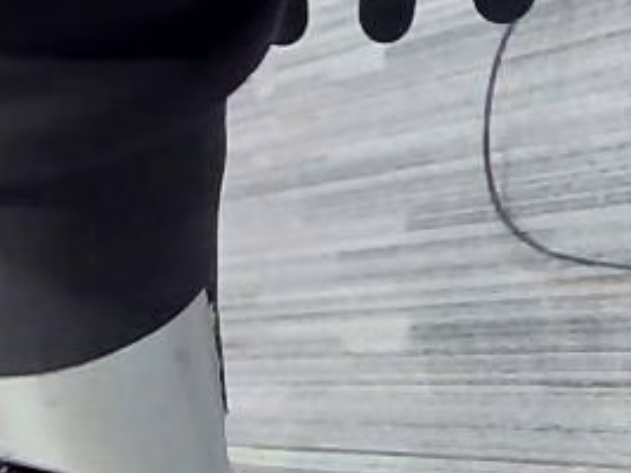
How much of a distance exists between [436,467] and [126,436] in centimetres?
70.4

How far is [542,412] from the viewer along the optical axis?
2.252ft

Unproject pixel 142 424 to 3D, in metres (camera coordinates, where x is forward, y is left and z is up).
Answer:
(0.067, 0.016, -0.017)

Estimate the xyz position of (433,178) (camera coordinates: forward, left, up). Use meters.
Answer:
(0.795, -0.130, 0.066)

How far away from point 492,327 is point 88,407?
2.276 feet

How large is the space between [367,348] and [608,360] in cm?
24.6

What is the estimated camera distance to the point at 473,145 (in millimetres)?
777

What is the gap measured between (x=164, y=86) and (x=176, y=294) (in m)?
0.021

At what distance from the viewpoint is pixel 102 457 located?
66 mm

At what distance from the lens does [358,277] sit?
823 millimetres

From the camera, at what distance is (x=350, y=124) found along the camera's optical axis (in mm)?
874

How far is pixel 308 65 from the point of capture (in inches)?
36.81

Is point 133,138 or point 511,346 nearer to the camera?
point 133,138

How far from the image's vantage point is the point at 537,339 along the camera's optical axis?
70.0cm

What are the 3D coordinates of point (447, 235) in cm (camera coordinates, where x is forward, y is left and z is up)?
(77.2, -14.0, 0.3)

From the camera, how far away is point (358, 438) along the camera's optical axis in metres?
0.780

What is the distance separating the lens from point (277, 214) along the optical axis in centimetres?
91.0

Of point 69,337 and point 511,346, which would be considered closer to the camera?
point 69,337

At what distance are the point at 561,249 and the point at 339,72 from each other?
365 mm

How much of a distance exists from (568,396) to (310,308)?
0.982 feet
